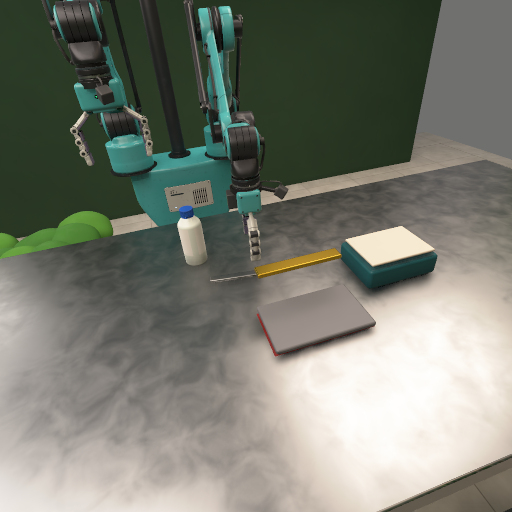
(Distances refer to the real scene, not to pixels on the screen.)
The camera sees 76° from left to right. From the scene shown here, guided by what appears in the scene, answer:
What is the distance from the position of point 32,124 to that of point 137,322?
2.501 meters

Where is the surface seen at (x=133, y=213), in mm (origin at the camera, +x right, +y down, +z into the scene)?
(-1123, -390, 3009)

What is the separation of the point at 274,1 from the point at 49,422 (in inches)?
116.08

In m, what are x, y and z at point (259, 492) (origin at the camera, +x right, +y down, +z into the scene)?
(0.004, 0.302, 0.419)

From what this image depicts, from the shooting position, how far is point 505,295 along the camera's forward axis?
669 mm

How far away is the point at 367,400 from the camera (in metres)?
0.508

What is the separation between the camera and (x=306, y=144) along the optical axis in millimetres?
3143

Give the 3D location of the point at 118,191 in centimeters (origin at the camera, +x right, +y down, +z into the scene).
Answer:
(-120.0, -56.3, 286.6)

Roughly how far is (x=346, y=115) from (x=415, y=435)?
3145 millimetres

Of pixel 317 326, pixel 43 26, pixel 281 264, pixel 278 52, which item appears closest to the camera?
pixel 317 326

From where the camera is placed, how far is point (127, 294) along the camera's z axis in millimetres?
762

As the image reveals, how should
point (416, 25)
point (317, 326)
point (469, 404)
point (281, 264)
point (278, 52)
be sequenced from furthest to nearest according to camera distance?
point (416, 25)
point (278, 52)
point (281, 264)
point (317, 326)
point (469, 404)

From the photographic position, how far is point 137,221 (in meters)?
2.918

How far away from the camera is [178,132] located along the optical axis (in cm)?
125.4

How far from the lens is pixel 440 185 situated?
1.112m

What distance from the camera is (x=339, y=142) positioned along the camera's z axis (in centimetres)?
323.3

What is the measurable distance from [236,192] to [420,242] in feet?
1.401

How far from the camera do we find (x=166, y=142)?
9.077 ft

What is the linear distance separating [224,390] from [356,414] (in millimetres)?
209

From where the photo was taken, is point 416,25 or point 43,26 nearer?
point 43,26

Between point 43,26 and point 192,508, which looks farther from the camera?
point 43,26

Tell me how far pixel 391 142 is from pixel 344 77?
0.892 metres

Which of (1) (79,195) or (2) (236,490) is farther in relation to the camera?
(1) (79,195)
